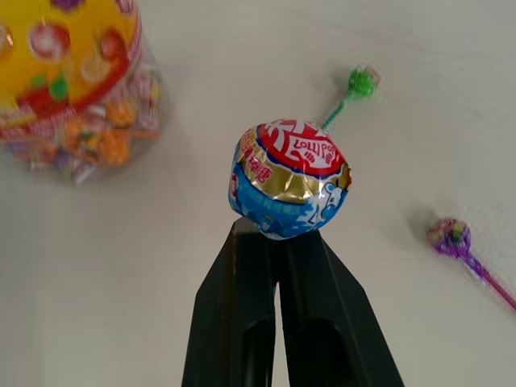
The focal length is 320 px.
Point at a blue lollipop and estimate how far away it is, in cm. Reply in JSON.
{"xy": [290, 178], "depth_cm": 6.7}
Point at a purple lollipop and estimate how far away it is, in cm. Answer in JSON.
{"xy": [449, 237], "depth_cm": 20.0}
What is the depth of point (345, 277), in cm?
7.0
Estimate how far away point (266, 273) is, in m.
0.068
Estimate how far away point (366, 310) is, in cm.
6.4
